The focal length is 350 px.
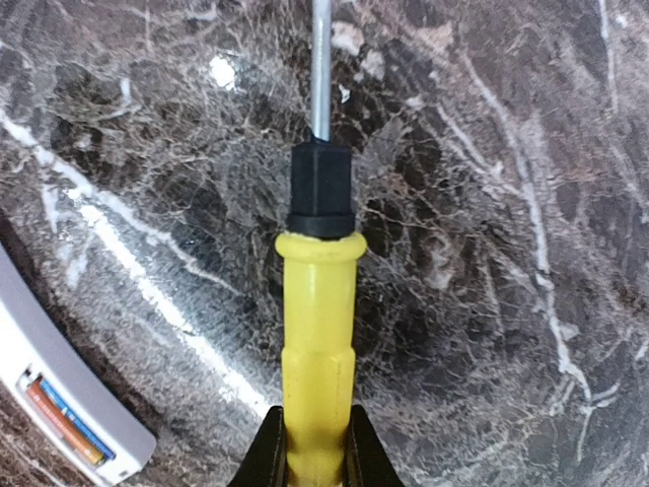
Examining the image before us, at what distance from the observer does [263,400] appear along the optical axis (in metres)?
0.125

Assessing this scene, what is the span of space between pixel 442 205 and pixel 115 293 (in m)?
0.126

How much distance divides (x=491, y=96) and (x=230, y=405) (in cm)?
15.6

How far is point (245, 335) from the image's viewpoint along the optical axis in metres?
0.121

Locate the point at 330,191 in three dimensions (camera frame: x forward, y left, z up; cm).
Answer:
(7.9, -0.3, 1.2)

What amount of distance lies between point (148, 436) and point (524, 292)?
0.551 ft

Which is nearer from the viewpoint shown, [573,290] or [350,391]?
[350,391]

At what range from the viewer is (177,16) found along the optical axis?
4.14 inches

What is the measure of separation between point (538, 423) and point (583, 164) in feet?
0.408

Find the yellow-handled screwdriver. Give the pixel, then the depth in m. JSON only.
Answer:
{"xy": [320, 335], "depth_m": 0.079}

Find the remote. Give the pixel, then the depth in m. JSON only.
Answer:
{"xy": [51, 396], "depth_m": 0.103}

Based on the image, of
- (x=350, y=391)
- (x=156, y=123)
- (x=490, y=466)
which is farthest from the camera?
(x=490, y=466)

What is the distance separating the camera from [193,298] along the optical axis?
0.119 metres

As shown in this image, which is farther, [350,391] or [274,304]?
[274,304]

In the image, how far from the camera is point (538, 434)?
133 mm

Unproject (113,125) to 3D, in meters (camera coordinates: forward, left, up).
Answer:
(0.110, 0.075, 0.045)

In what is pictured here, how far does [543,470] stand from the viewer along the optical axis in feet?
0.451

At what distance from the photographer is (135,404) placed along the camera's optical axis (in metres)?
0.124

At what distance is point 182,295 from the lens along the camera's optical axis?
118 mm
